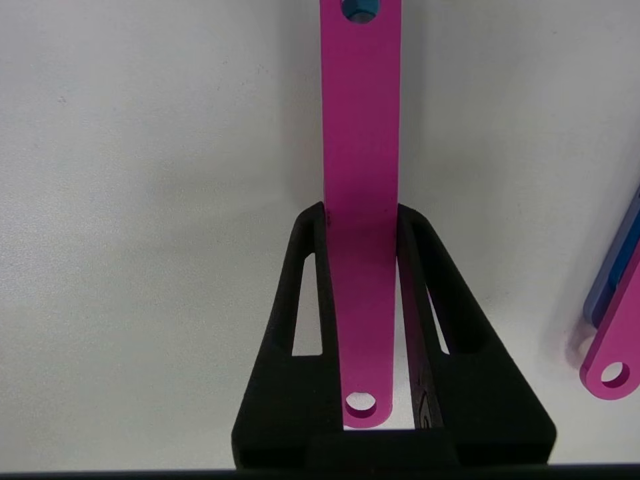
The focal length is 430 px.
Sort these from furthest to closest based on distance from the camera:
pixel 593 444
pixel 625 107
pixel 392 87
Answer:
pixel 593 444
pixel 625 107
pixel 392 87

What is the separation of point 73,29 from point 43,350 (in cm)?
9.5

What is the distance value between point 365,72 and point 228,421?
0.12 metres

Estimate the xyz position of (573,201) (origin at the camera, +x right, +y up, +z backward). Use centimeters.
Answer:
(7.7, 1.2, -12.8)

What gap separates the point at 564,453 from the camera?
154 millimetres

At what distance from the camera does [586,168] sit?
125 millimetres

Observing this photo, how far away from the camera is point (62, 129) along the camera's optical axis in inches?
4.64

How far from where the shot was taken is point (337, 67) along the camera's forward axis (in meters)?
0.10

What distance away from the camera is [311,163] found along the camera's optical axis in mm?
123

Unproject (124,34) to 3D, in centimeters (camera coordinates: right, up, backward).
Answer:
(-5.1, 5.4, -11.2)

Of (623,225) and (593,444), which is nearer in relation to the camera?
(623,225)

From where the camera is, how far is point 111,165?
0.397ft

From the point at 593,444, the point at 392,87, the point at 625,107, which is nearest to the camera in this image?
the point at 392,87

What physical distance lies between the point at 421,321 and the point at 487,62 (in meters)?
0.08

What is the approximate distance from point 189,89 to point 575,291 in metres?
0.13

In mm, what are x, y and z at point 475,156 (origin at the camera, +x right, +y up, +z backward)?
(45, 24, -123)

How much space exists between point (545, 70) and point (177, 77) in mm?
101

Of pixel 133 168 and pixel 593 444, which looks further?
pixel 593 444

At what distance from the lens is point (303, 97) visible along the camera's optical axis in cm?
11.8

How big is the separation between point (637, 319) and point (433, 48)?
0.10 meters

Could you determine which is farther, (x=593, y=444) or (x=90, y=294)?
(x=593, y=444)

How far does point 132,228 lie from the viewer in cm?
12.6

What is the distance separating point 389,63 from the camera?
9.8 centimetres
